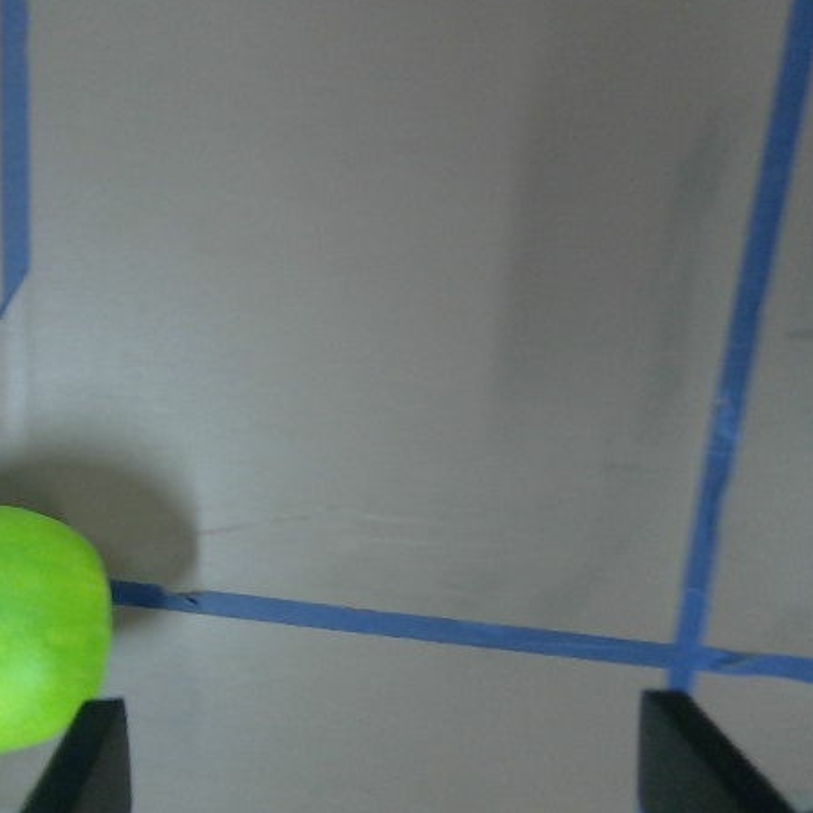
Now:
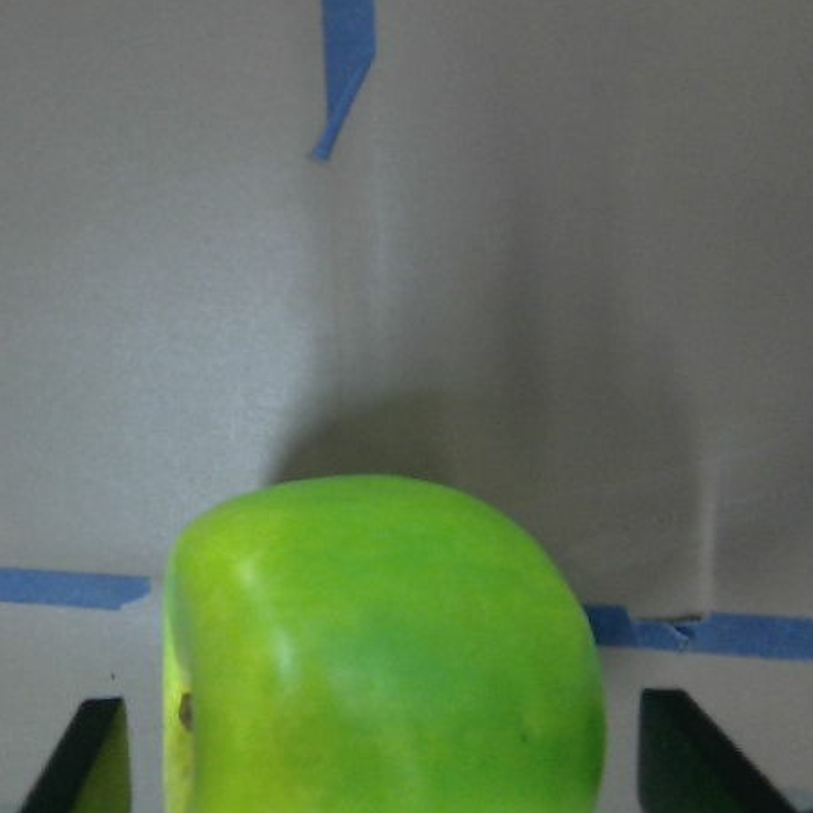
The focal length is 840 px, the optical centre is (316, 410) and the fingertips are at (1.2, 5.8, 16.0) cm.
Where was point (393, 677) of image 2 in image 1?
out of view
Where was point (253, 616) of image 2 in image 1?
out of view
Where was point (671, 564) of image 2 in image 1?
[186, 563]
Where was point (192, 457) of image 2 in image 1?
out of view
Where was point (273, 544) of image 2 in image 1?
out of view
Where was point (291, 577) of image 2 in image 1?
out of view
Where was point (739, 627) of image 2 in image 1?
[224, 600]
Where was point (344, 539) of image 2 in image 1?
out of view
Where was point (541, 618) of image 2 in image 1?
[70, 588]
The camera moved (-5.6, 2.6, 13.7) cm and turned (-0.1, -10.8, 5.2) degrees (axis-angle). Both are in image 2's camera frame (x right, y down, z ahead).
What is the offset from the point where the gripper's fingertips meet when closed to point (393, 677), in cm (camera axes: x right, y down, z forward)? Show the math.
In image 1: out of view, so can't triangulate
Estimated depth ≈ 13.3 cm
Right of the camera = (x − centre x) × depth ÷ focal length = (393 − 316) × 13.3 ÷ 840 = 1.2 cm
Down from the camera = (y − centre y) × depth ÷ focal length = (677 − 410) × 13.3 ÷ 840 = 4.2 cm
Offset = (right, down, depth) − fingertips = (1.2, 4.2, 13.3) − (1.2, 5.8, 16.0) = (0.0, -1.6, -2.7) cm
If I closed now, would that point be between the fingertips? no
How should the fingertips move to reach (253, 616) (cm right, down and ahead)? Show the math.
In image 1: out of view, so can't triangulate
Estimated depth ≈ 14.2 cm
Right of the camera = (x − centre x) × depth ÷ focal length = (253 − 316) × 14.2 ÷ 840 = -1.1 cm
Down from the camera = (y − centre y) × depth ÷ focal length = (616 − 410) × 14.2 ÷ 840 = 3.5 cm
Offset = (right, down, depth) − fingertips = (-1.1, 3.5, 14.2) − (1.2, 5.8, 16.0) = (-2.3, -2.3, -1.8) cm
If I closed now, would that point be between the fingertips? no
